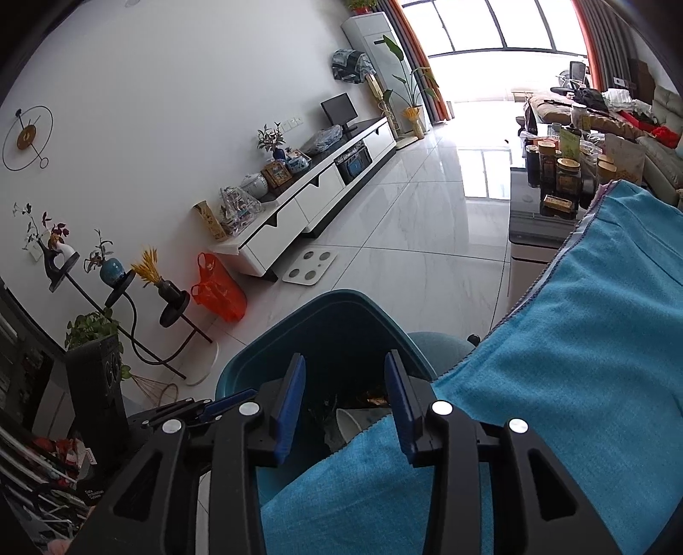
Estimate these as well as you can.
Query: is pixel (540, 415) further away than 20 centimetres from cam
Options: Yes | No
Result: No
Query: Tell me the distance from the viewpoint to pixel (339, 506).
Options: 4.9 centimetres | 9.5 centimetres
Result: 9.5 centimetres
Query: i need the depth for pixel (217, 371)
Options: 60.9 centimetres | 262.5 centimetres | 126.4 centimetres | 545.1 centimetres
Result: 126.4 centimetres
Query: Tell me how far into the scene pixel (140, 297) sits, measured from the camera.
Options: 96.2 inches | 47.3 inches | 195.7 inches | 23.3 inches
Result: 47.3 inches
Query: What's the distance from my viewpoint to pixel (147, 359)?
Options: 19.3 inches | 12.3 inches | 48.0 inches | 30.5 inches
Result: 48.0 inches
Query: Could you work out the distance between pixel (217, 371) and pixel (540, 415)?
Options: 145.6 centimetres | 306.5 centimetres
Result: 145.6 centimetres
